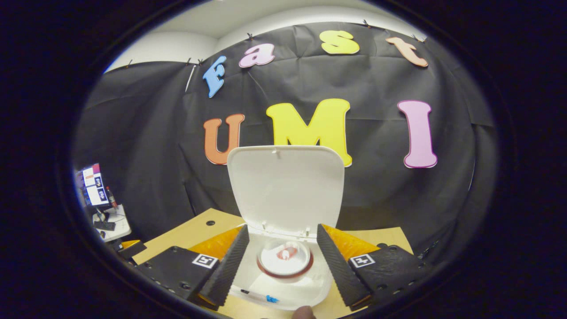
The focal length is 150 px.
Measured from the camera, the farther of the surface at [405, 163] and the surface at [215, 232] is the surface at [215, 232].
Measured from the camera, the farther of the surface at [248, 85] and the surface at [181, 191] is the surface at [181, 191].
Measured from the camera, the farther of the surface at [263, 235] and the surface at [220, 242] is the surface at [263, 235].
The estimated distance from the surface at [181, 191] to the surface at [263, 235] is 0.944 meters.
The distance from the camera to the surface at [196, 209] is 0.920 meters.
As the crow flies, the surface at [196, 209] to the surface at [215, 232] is 0.504 meters.
